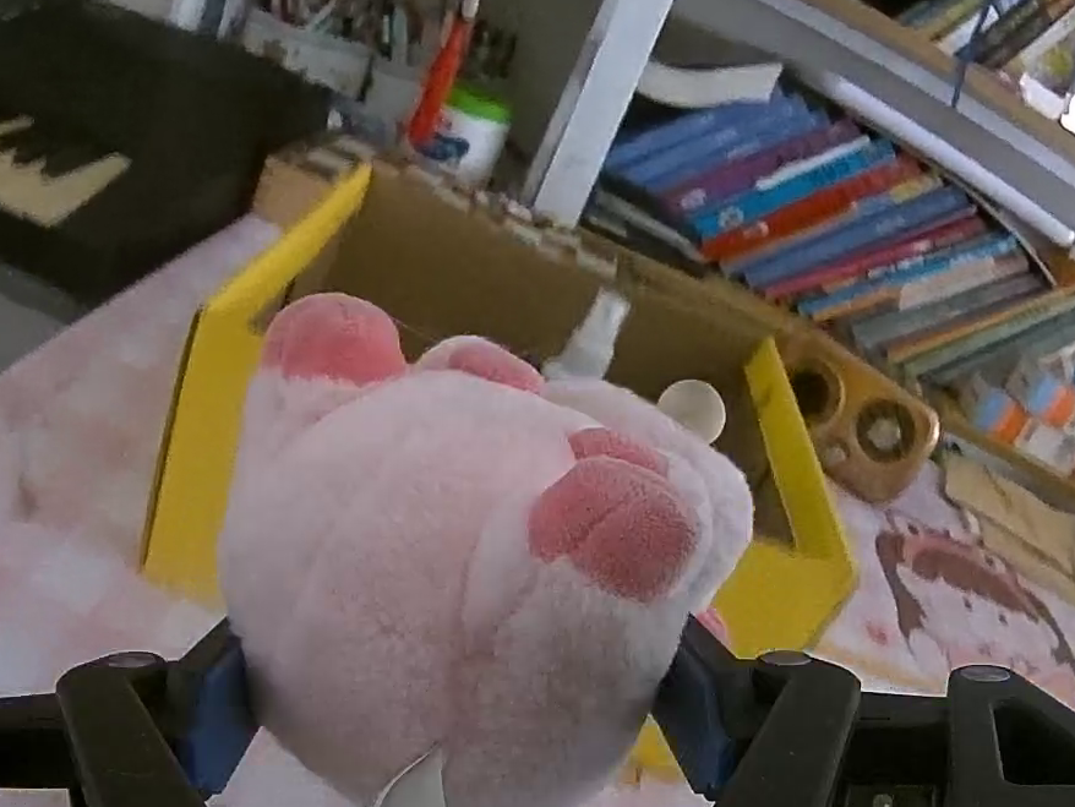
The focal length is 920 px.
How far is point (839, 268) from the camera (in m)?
0.820
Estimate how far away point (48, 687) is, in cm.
27.1
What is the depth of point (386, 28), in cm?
89.1
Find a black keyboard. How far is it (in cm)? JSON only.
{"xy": [77, 138], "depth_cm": 61.5}
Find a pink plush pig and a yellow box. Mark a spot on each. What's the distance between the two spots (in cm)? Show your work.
Pink plush pig: at (471, 559), depth: about 10.6 cm
Yellow box: at (397, 238), depth: about 47.5 cm
Offset across the image: about 10.9 cm
Depth offset = 47.5 - 10.6 = 36.9 cm
Total distance = sqrt(offset across the image^2 + depth offset^2) = sqrt(10.9^2 + 36.9^2) = 38.5 cm
